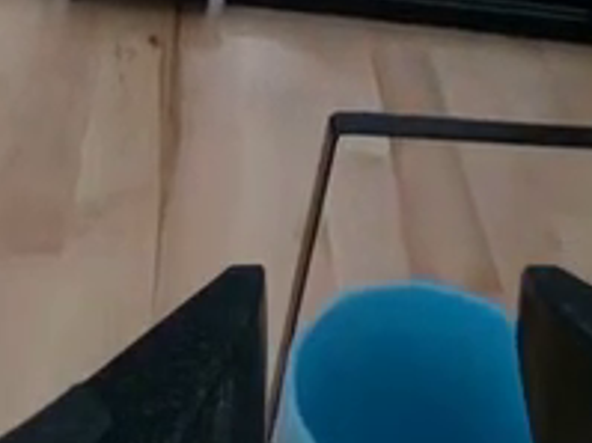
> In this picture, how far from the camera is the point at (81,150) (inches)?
22.0in.
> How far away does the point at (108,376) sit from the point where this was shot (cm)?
Its depth is about 7.9cm.
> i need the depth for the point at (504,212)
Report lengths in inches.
Roughly 22.7in from the viewpoint.
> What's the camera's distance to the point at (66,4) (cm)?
Roughly 67.3cm from the viewpoint.
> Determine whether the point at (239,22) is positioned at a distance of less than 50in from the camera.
yes
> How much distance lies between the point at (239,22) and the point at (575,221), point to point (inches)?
I'd say 11.0in.
